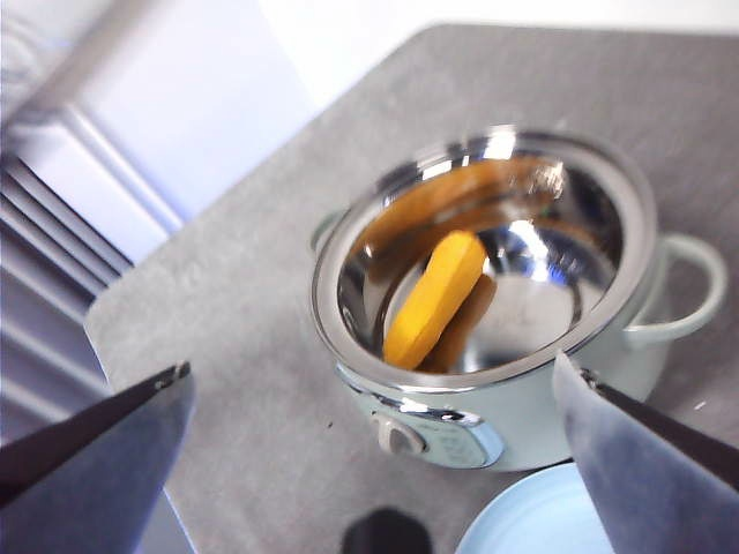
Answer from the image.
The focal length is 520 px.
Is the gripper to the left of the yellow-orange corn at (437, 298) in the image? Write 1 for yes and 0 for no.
1
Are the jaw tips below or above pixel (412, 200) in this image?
below
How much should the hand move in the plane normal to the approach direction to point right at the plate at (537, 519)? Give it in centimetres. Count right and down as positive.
(10, 20)
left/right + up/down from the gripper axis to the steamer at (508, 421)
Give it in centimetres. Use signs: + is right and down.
(8, 12)
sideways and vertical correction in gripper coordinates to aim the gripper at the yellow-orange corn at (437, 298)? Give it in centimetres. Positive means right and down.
(5, 9)
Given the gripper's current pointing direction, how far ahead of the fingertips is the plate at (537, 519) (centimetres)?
15
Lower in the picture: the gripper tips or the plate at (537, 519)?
the plate at (537, 519)
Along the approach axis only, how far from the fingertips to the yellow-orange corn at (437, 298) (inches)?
10
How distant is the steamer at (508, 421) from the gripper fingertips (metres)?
0.20
